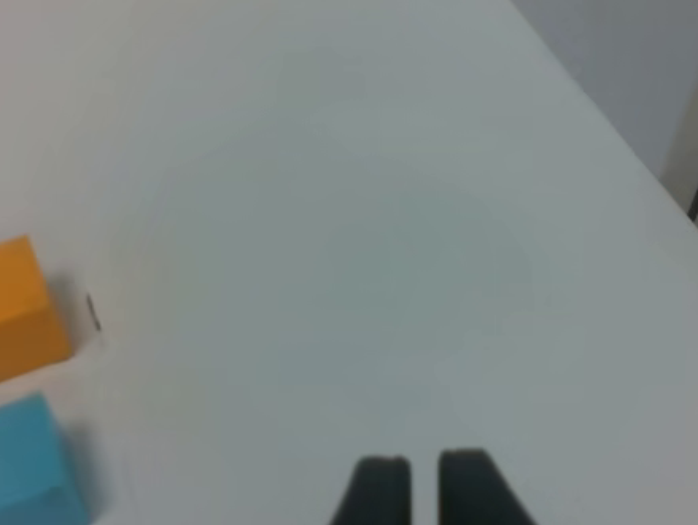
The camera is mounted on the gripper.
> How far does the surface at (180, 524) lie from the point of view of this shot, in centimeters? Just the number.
36.6
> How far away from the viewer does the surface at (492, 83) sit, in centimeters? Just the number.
51.9
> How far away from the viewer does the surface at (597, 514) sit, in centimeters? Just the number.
36.0
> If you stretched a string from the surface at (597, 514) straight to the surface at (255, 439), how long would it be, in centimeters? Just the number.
13.6
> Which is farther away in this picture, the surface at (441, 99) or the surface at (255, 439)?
surface at (441, 99)
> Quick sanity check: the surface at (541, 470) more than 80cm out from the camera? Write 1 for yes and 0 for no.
0
